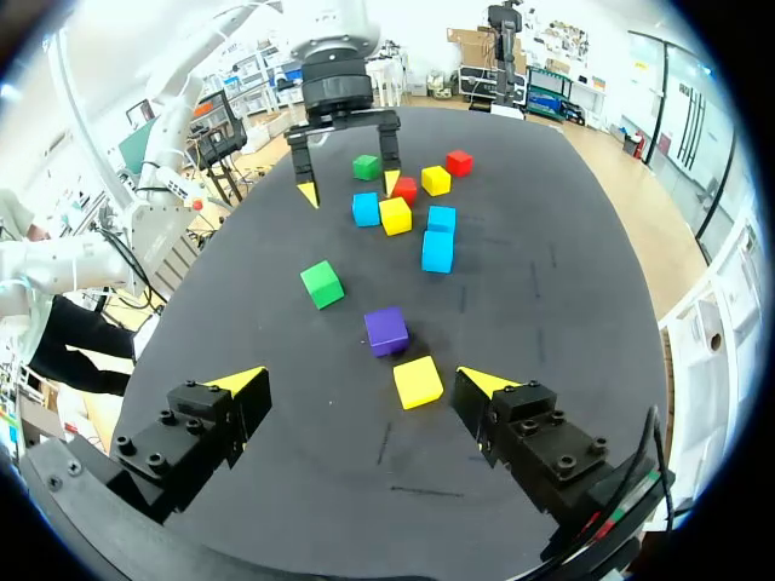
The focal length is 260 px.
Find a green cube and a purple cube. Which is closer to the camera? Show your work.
Green cube: at (323, 285), depth ~ 23.4 cm
Purple cube: at (385, 331), depth ~ 19.9 cm
Depths: 19.9 < 23.4
Answer: purple cube
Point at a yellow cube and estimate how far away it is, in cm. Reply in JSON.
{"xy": [418, 381], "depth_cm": 17.1}
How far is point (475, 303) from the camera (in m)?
0.235
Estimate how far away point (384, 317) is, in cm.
20.6
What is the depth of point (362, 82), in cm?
18.8
